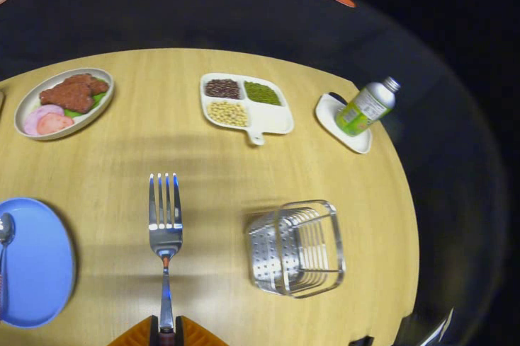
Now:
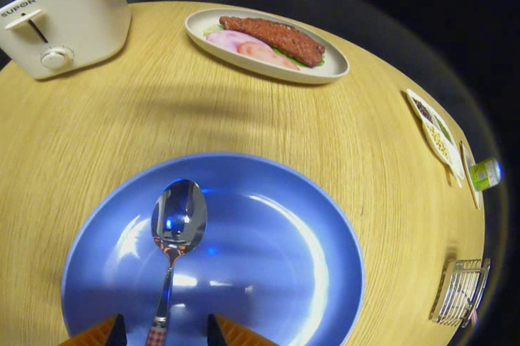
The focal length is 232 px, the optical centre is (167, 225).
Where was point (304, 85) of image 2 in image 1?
[74, 133]
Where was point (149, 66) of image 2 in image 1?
[2, 151]
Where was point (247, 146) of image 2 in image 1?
[34, 188]
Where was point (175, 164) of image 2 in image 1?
out of view
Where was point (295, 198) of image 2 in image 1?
[41, 210]
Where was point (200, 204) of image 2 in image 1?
[7, 222]
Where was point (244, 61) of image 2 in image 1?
[33, 137]
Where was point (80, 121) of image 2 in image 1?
out of view
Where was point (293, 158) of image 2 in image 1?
[54, 187]
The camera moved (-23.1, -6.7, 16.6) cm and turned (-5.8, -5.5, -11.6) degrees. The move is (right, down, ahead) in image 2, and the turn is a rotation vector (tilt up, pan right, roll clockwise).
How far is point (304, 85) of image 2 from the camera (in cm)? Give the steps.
Same point in image 1: (74, 133)
Lens distortion: too large to triangulate
Depth ≈ 17.3 cm
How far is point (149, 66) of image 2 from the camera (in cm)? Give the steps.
Same point in image 1: (2, 151)
Lens distortion: too large to triangulate
Depth ≈ 19.4 cm
